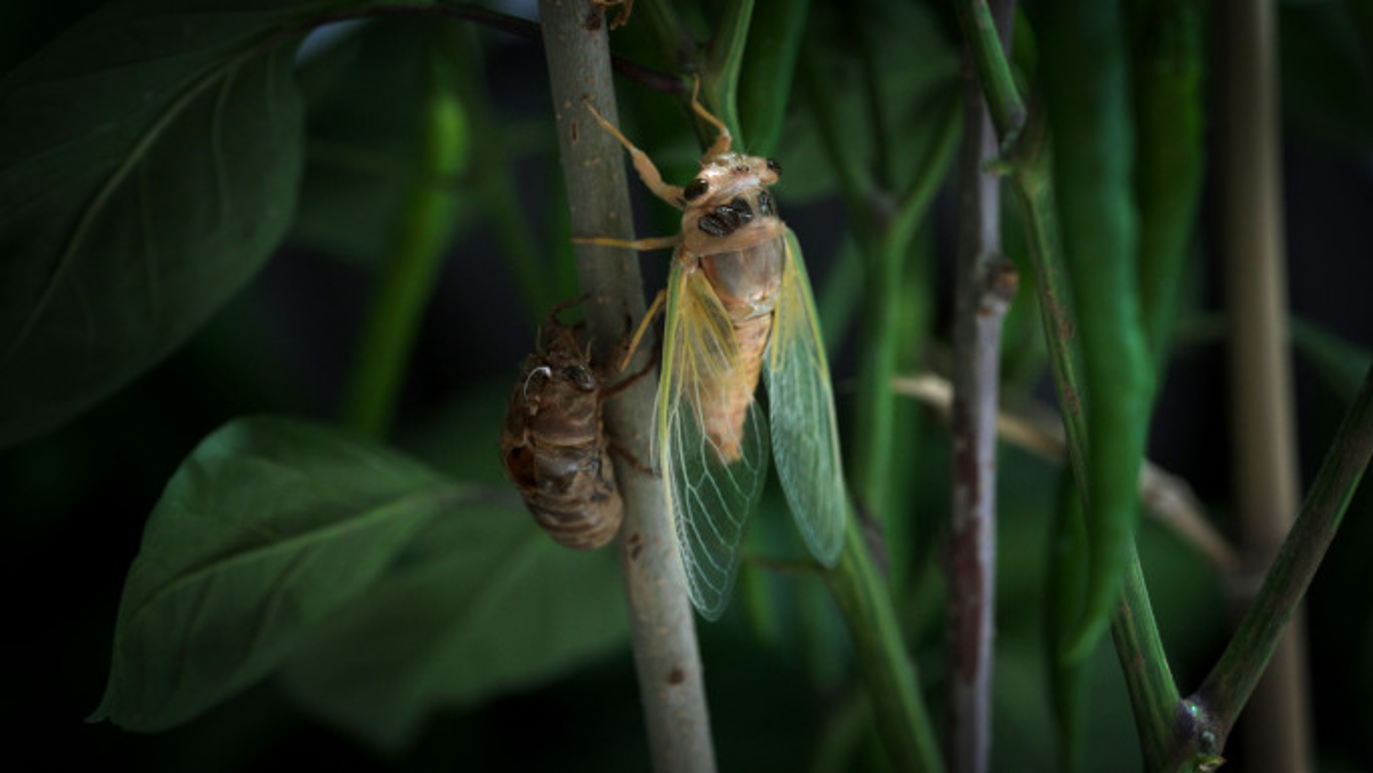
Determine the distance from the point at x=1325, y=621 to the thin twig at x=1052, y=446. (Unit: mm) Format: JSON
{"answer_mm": 94}
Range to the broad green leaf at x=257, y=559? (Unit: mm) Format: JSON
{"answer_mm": 188}
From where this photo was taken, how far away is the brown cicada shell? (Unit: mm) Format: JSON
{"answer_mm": 186}
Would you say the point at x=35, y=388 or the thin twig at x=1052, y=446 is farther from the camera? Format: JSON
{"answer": "thin twig at x=1052, y=446"}
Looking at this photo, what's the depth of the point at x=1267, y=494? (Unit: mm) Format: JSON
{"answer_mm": 227}
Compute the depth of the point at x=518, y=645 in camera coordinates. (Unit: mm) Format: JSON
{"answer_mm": 254}
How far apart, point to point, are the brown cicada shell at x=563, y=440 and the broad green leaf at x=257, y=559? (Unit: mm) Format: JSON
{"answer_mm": 36}
